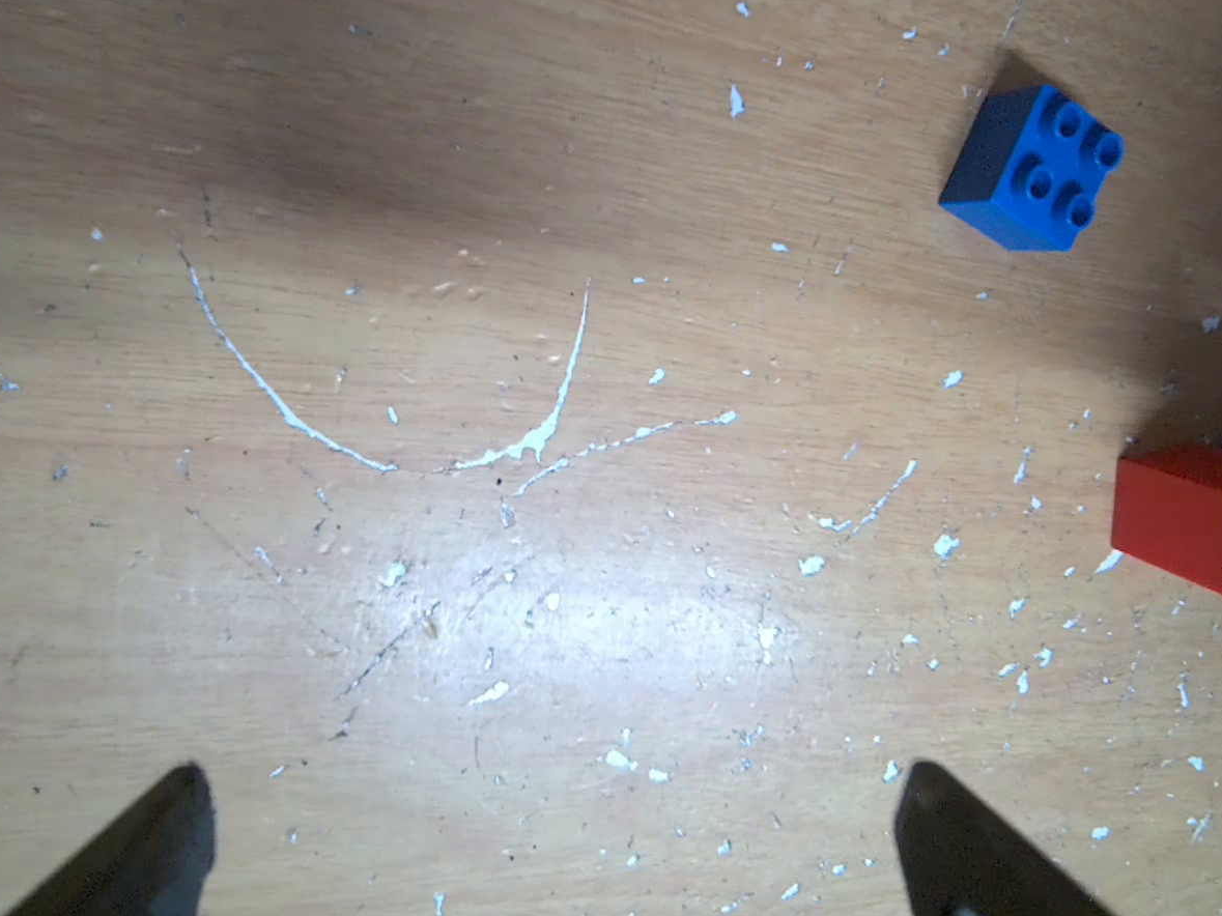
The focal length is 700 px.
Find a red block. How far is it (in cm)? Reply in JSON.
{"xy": [1190, 487], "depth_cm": 22.8}
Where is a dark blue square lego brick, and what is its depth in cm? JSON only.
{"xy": [1038, 159], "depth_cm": 18.9}
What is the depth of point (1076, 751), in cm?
27.3
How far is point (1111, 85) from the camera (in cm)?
21.3
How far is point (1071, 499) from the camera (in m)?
0.244
